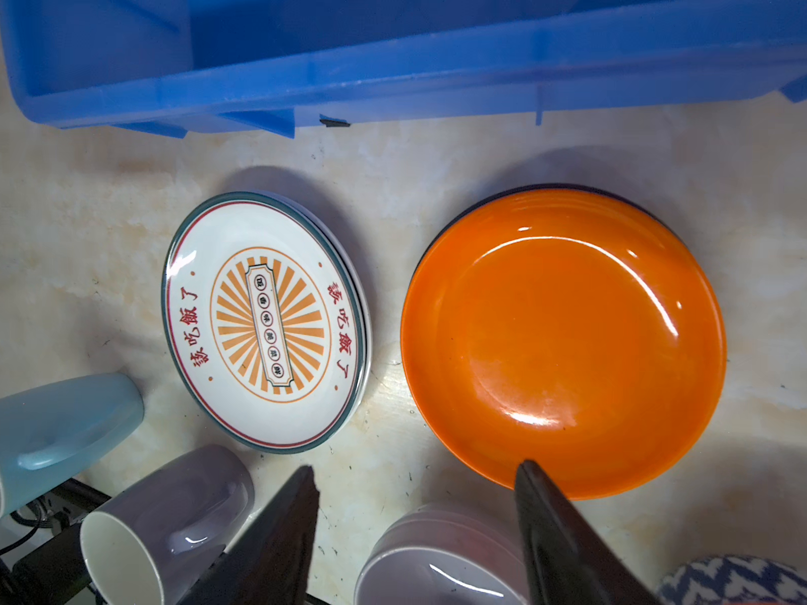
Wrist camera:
Measured from the gripper's fingertips, the closer of the lavender mug located at (155,536) and the orange plate located at (565,333) is the orange plate.
Left/right direction to push the orange-sunburst white plate located at (266,313) to the orange plate located at (565,333): right.
